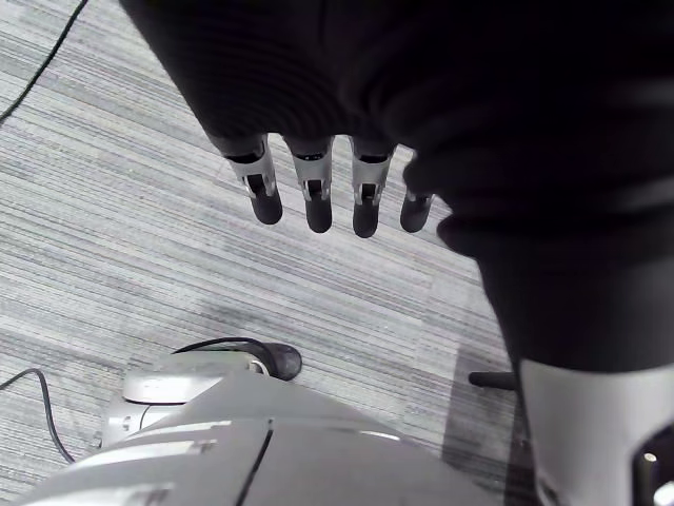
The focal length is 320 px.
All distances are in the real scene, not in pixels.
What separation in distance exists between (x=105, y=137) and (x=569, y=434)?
0.735 m

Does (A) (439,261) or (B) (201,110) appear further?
(A) (439,261)

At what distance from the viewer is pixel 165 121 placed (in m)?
0.596

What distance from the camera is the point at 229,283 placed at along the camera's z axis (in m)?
0.554

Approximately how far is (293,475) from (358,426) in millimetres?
43

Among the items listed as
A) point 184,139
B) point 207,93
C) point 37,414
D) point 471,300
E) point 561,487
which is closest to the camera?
point 561,487

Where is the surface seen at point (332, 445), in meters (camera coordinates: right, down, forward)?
(-0.004, 0.053, 0.093)

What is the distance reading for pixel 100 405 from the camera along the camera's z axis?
1.502 ft

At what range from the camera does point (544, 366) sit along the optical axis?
45 mm

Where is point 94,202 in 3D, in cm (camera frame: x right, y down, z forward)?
(-42.2, -10.4, 52.7)

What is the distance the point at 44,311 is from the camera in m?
0.465

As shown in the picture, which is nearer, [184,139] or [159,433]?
[159,433]

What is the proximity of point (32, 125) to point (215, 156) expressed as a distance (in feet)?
0.971

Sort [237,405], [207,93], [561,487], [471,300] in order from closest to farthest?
[561,487], [207,93], [237,405], [471,300]

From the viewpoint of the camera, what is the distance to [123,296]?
503 mm

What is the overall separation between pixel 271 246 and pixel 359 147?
50.6 centimetres

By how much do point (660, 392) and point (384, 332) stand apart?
0.578 m

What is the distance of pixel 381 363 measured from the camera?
591 mm

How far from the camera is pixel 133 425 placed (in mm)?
191

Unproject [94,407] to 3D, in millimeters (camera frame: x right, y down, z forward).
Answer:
(-365, 204, 455)

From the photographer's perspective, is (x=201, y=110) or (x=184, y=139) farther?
(x=184, y=139)

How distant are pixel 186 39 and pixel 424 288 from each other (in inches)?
24.88

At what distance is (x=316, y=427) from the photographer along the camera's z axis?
0.105 m
